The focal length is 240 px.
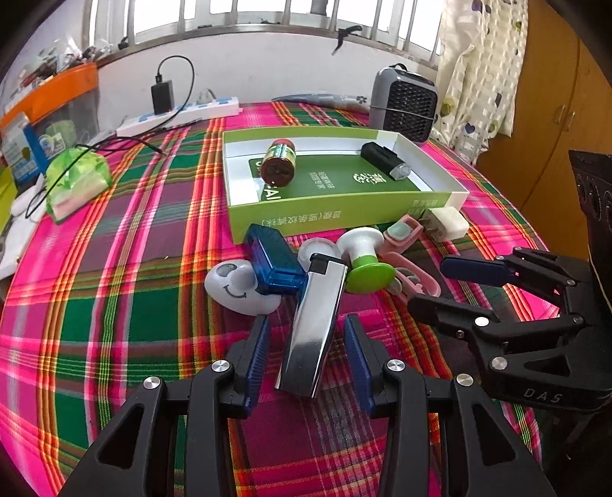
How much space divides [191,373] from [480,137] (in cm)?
114.7

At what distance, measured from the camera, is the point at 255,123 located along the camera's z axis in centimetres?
34.5

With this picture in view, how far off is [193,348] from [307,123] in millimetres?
386

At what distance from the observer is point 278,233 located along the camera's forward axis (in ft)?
0.50

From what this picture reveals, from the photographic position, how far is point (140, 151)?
269mm

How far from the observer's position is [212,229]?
0.17 m

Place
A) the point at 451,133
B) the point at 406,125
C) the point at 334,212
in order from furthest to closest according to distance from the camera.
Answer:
the point at 451,133
the point at 406,125
the point at 334,212

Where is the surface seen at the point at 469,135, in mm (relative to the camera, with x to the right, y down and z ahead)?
(682, -515, 699)

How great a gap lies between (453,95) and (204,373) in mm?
819

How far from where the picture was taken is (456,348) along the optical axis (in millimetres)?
129

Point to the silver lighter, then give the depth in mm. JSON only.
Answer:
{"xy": [314, 325], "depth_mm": 116}

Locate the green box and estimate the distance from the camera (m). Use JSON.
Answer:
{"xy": [344, 213], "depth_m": 0.173}

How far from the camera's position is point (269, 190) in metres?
0.21

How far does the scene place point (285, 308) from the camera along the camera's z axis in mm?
140

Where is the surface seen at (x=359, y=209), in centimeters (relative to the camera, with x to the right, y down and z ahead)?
(4.2, -3.9, 17.5)

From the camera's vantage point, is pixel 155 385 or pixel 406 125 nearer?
pixel 155 385

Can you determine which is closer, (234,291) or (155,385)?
(155,385)

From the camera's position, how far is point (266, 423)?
0.10 m

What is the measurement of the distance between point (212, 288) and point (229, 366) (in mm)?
55
